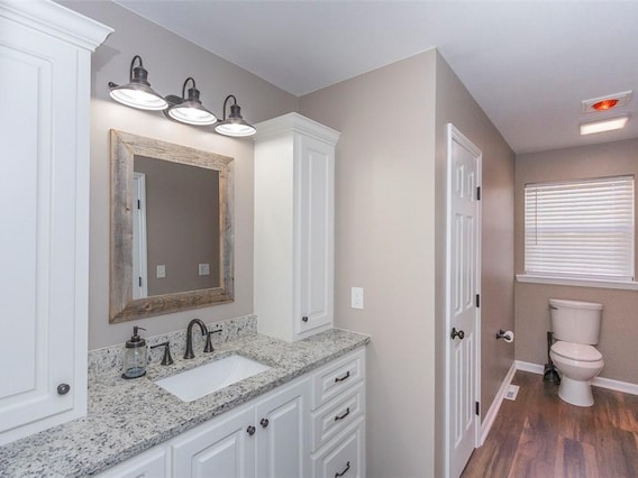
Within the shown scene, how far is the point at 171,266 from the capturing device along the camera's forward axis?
164 cm

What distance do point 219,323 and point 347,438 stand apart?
37.1 inches

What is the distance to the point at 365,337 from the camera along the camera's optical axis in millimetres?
1981

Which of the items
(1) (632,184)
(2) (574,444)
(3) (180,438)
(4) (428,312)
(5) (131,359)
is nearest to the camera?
(3) (180,438)

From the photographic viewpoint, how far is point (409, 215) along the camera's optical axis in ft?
6.02

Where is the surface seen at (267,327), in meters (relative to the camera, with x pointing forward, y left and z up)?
(1.97, 0.31, -0.52)

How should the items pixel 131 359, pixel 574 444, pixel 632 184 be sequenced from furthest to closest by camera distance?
pixel 632 184 > pixel 574 444 > pixel 131 359

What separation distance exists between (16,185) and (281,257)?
3.91 feet

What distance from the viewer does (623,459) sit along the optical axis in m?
2.31

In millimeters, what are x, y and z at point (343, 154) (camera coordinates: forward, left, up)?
(2117, -152, 540)

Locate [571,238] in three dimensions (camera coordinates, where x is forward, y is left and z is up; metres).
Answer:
(3.55, -2.64, 0.01)

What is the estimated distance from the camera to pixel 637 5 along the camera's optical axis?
1.44 metres

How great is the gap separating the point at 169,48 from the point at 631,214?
4.14m

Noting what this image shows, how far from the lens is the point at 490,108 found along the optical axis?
8.35 feet

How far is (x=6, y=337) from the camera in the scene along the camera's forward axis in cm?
92

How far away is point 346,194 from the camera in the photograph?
2106 mm

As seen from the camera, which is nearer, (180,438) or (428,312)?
(180,438)

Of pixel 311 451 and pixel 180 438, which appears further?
pixel 311 451

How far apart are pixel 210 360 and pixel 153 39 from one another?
156cm

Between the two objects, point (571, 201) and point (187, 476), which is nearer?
point (187, 476)

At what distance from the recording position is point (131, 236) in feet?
4.83

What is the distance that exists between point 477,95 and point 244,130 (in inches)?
65.3

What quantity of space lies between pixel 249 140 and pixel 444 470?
2.20 m
